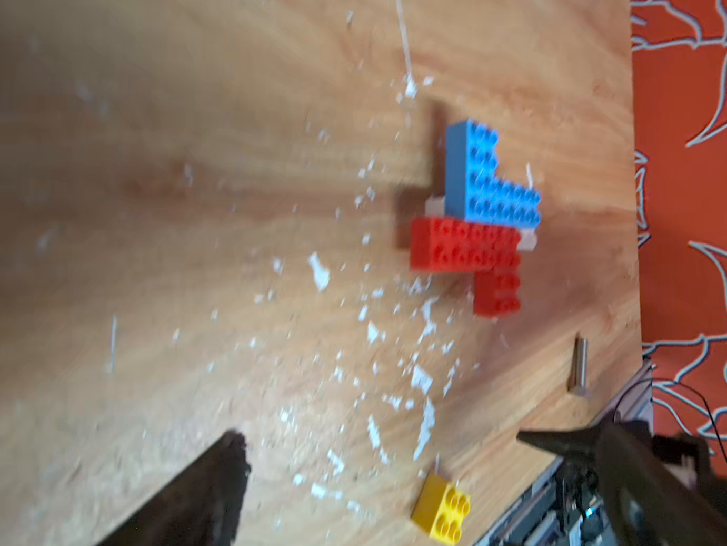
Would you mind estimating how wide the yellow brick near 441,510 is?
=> The yellow brick near 441,510: about 35 mm.
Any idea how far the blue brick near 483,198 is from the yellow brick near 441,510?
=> Around 199 mm, point to point.
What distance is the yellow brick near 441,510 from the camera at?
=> I'd say 238 mm.
